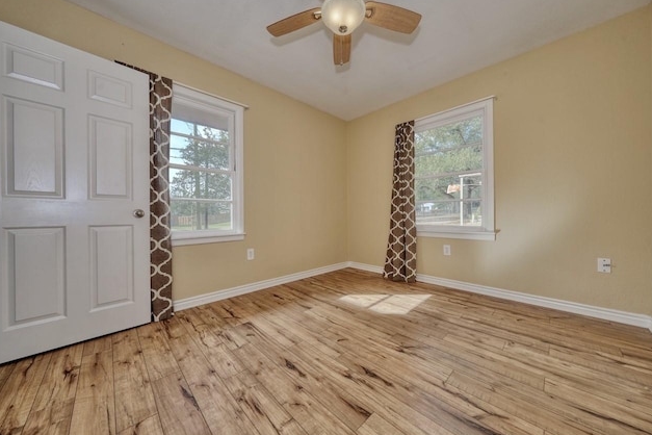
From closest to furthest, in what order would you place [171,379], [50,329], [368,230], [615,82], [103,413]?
[103,413]
[171,379]
[50,329]
[615,82]
[368,230]

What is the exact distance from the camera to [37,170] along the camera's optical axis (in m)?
1.55

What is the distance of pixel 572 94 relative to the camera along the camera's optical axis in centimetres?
210

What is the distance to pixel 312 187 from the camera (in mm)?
3467

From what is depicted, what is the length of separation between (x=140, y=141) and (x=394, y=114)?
2957mm

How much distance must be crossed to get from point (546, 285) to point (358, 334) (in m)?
1.91

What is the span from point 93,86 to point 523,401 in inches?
129

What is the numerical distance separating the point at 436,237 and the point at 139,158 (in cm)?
316

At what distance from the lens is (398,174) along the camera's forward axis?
3.17 m

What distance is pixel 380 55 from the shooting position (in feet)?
7.80

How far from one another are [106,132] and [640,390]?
3.62 meters

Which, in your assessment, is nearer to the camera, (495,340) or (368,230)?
(495,340)

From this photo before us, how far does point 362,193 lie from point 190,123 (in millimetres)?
2439

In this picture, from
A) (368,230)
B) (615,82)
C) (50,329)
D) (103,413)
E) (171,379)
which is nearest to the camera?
(103,413)

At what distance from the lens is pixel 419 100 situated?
3079mm

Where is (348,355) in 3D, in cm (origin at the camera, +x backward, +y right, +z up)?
(-153, 15, -88)

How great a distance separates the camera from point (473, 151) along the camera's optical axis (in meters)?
2.71

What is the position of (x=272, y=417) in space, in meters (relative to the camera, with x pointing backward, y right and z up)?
(-1.08, -0.24, -0.90)

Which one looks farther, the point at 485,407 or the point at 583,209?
the point at 583,209

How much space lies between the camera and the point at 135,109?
1.94 meters

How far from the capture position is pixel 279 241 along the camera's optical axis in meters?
3.09

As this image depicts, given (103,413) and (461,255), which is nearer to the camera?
(103,413)

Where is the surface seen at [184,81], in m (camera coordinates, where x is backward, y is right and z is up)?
(-2.32, -1.37, 1.32)
